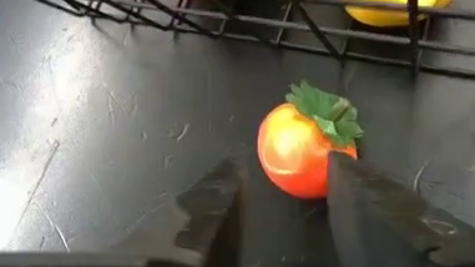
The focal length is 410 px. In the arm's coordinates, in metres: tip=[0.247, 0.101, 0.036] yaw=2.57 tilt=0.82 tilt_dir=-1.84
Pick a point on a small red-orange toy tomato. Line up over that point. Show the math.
Small red-orange toy tomato: at (302, 146)
Going straight down, the gripper lands at: (298, 179)
Gap right in the picture ≈ 0.002 m
Gap up in the picture ≈ 0.010 m
Picture right, in the arm's axes = (cos(yaw), sin(yaw)) = (cos(2.57), sin(2.57)) = (-0.841, 0.541)
Picture up, in the arm's axes = (-sin(yaw), cos(yaw)) = (-0.541, -0.841)
Move = gap right × picture right + gap up × picture up = 0.002 × (-0.841, 0.541) + 0.010 × (-0.541, -0.841) = (-0.007, -0.007) m
Goal = tip + move = (0.247, 0.101) + (-0.007, -0.007) = (0.240, 0.094) m
Length of the move = √((-0.007)² + (-0.007)²) = 0.010 m
Already lined up (within 0.02 m)? 0.010 < 0.02, so yes
